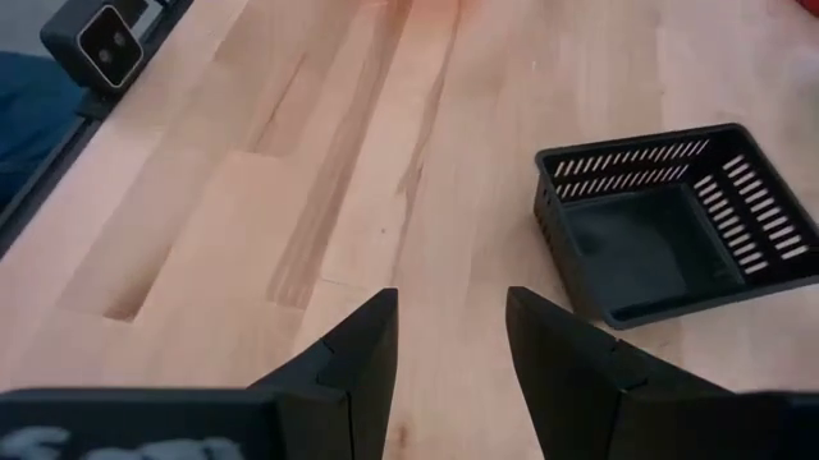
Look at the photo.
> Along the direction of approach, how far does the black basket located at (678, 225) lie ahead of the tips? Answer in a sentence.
Only counting the approach direction, the black basket located at (678, 225) is forward of the fingertip plane by 18.1 cm.
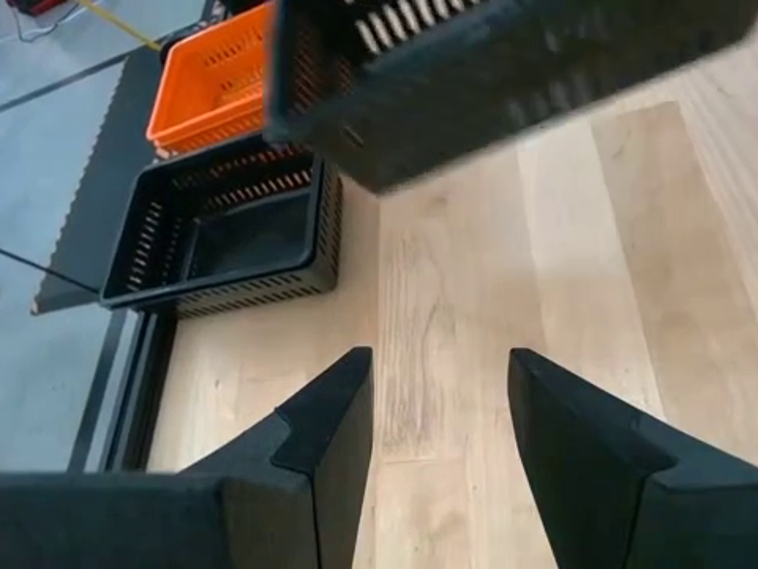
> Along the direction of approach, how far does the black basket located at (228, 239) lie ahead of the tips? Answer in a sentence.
Only counting the approach direction, the black basket located at (228, 239) is forward of the fingertip plane by 28.1 cm.
